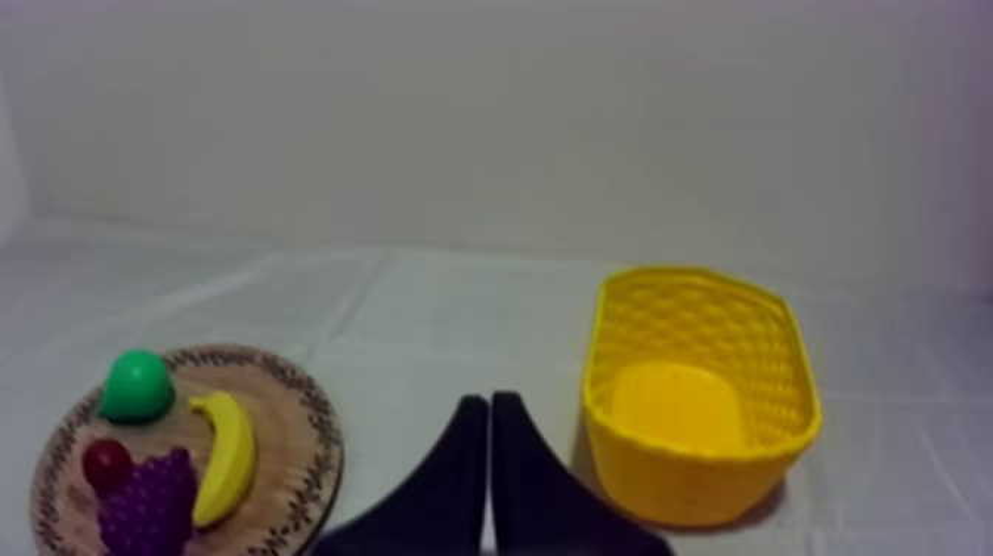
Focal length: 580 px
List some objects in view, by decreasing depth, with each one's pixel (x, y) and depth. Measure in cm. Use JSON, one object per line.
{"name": "yellow basket", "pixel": [699, 388], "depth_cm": 53.1}
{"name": "green toy fruit", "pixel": [138, 388], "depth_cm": 44.0}
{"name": "round wooden plate", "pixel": [294, 485], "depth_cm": 41.3}
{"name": "yellow banana", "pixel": [229, 472], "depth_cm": 38.9}
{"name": "small red fruit", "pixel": [107, 463], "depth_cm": 36.9}
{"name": "purple grape bunch", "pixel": [149, 513], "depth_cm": 33.4}

